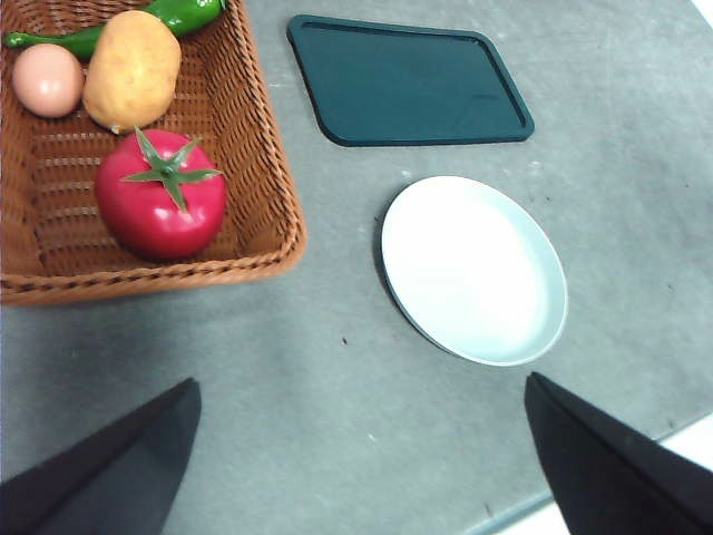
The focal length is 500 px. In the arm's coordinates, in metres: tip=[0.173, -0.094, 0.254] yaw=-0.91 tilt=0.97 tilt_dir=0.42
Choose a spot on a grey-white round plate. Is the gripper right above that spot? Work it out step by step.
Grey-white round plate: at (476, 275)
Where the gripper would land: (243, 518)
Gap right in the image ≈ 0.185 m
Gap up in the image ≈ 0.205 m
Image right, in the arm's axes = (cos(yaw), sin(yaw)) = (cos(-0.91), sin(-0.91)) = (0.614, -0.790)
Image up, in the arm's axes = (-sin(yaw), cos(yaw)) = (0.790, 0.614)
Move = gap right × image right + gap up × image up = 0.185 × (0.614, -0.790) + 0.205 × (0.790, 0.614) = (0.276, -0.020) m
Goal = tip + move = (0.173, -0.094) + (0.276, -0.020) = (0.449, -0.114) m
Distance to move = √(0.276² + (-0.020)²) = 0.277 m
Lined up (within 0.02 m)? 0.277 ≥ 0.02, so no
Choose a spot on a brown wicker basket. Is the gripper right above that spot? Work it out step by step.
Brown wicker basket: at (60, 253)
Where the gripper would land: (243, 518)
Gap right in the image ≈ -0.141 m
Gap up in the image ≈ 0.150 m
Image right, in the arm's axes = (cos(yaw), sin(yaw)) = (cos(-0.91), sin(-0.91)) = (0.614, -0.790)
Image up, in the arm's axes = (-sin(yaw), cos(yaw)) = (0.790, 0.614)
Move = gap right × image right + gap up × image up = -0.141 × (0.614, -0.790) + 0.150 × (0.790, 0.614) = (0.032, 0.203) m
Goal = tip + move = (0.173, -0.094) + (0.032, 0.203) = (0.205, 0.109) m
Distance to move = √(0.032² + 0.203²) = 0.206 m
Lined up (within 0.02 m)? 0.206 ≥ 0.02, so no
